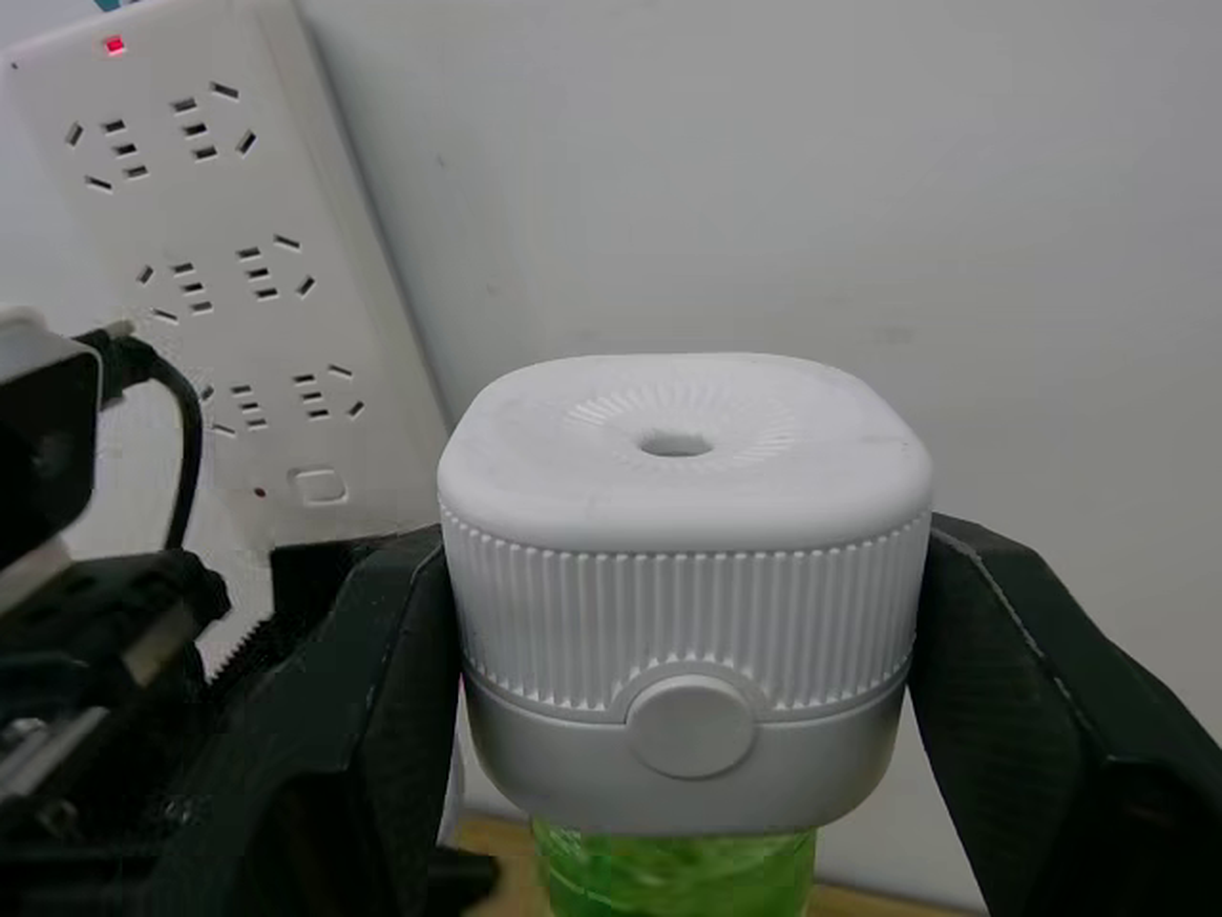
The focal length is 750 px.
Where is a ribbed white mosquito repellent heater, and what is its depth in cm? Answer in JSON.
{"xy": [690, 533], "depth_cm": 6.9}
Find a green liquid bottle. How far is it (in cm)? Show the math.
Pixel: (596, 874)
Opposite edges: (541, 868), (810, 879)
Apparent size = √((810 - 541)² + (879 - 868)²) = 269 px
Physical size ≈ 3.5 cm
Distance = focal length · physical size / apparent size = 750 · 3.5 / 269 = 9.8 cm
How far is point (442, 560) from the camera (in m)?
0.085
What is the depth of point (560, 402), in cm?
10.0
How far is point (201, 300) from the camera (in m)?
0.236
